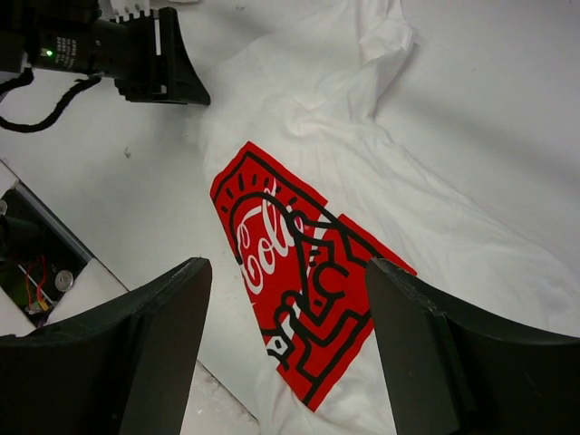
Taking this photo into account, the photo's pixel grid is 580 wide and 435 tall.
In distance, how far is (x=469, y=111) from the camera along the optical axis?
416mm

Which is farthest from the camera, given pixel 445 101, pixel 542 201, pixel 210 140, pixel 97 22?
pixel 210 140

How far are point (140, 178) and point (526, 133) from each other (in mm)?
490

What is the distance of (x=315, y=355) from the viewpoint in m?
0.395

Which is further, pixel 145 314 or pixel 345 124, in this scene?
pixel 345 124

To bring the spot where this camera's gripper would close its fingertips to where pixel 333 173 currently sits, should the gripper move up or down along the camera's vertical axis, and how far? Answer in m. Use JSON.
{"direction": "up", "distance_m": 0.073}

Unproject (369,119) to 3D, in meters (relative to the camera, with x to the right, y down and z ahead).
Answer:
(0.103, -0.121, 0.443)

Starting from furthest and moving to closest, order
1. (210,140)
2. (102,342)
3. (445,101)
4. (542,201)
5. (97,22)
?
1. (210,140)
2. (445,101)
3. (542,201)
4. (97,22)
5. (102,342)

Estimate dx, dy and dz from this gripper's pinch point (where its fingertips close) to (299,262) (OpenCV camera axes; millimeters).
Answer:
(14, 32, 258)

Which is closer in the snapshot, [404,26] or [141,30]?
[141,30]

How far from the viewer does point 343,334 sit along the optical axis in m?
0.389

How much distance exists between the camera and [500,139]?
40.2 cm

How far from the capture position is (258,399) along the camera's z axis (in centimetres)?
40.6

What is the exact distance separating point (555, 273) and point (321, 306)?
0.243 m

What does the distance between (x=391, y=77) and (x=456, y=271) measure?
0.814 feet

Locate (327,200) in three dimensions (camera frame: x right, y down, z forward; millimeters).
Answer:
(49, -18, 427)

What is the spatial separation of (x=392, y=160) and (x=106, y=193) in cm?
40.0

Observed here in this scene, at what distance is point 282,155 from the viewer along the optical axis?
458 mm

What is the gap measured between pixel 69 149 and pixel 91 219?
127mm

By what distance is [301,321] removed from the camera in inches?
15.81

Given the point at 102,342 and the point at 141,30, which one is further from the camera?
the point at 141,30

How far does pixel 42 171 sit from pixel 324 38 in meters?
0.472

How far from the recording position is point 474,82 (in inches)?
16.61

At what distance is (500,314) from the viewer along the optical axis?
14.42 inches

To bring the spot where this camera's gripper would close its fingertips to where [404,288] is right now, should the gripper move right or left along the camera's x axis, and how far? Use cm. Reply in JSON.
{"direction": "right", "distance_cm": 3.4}

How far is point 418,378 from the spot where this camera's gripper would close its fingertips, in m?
0.070

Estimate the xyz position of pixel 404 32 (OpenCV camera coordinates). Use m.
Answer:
(0.149, -0.233, 0.448)
